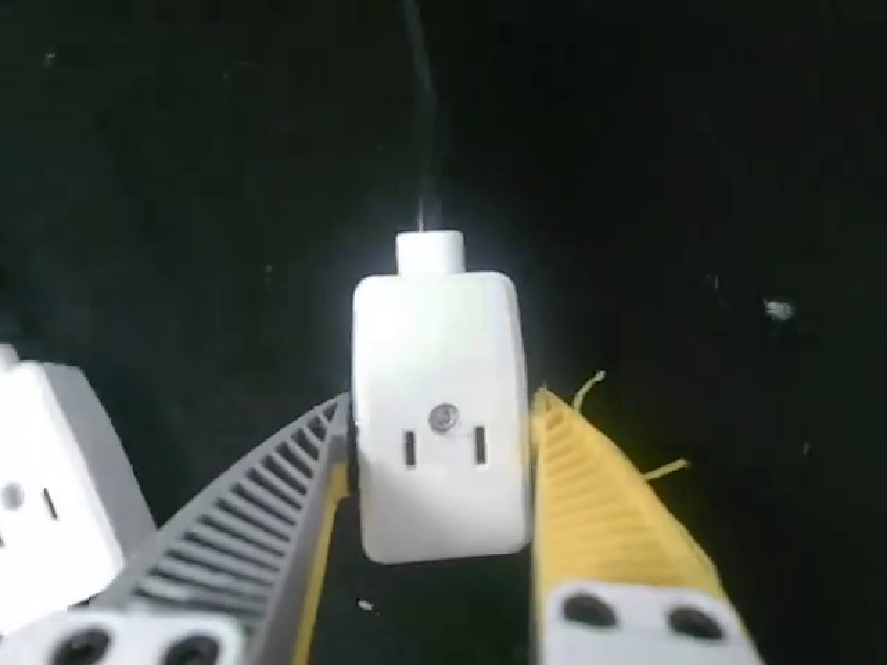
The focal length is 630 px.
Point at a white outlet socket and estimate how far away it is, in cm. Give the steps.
Location: (441, 334)
Endpoints: (429, 231), (450, 557)
Size in the image = sqrt((450 - 429)**2 + (557 - 231)**2) = 327 px
Actual size ~ 6.1 cm
Depth = focal length * actual size / size in the image = 630 * 6.1 / 327 = 11.8 cm
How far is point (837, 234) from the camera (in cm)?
15.6
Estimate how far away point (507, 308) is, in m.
0.120
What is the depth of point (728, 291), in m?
0.155
